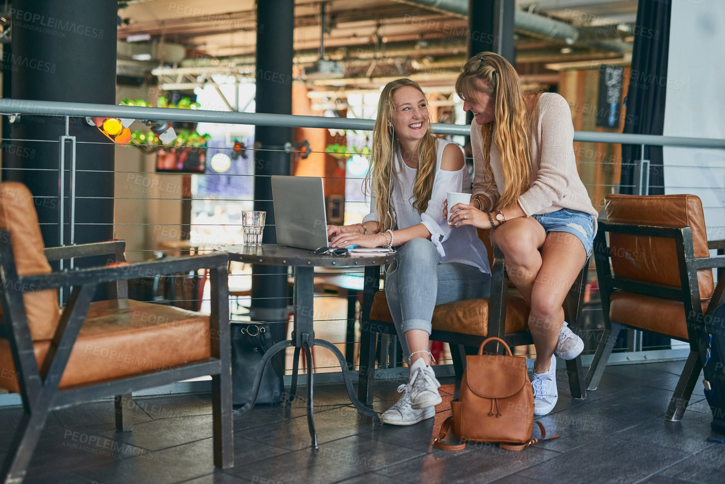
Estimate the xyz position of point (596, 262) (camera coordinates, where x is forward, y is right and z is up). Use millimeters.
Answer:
(3037, 1015, -89)

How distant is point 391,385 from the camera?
10.2 ft

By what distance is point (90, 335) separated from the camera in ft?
5.73

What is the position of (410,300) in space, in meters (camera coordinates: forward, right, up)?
(2.40, 0.16, -0.20)

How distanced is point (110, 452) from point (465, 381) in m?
1.13

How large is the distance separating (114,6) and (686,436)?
3237 mm

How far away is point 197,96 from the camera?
11.9 m

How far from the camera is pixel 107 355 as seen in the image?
177 centimetres

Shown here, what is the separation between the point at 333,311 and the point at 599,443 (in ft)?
23.2

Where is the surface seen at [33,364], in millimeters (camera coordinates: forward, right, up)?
(1638, -769, -287)

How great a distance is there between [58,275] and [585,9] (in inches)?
371

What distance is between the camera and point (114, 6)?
139 inches

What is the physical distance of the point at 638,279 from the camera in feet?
9.46

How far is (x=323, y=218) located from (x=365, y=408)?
712 millimetres

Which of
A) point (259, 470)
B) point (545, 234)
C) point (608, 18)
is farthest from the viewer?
point (608, 18)

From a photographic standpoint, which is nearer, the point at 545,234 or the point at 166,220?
the point at 545,234

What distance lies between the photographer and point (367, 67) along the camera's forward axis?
1245 cm

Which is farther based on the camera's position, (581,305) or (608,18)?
(608,18)

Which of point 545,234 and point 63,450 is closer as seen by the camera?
point 63,450

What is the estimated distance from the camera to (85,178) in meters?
3.47

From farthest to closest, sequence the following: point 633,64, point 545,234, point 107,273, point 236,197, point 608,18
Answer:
point 236,197
point 608,18
point 633,64
point 545,234
point 107,273

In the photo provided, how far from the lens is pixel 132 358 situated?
181cm

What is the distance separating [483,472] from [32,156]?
8.77 ft
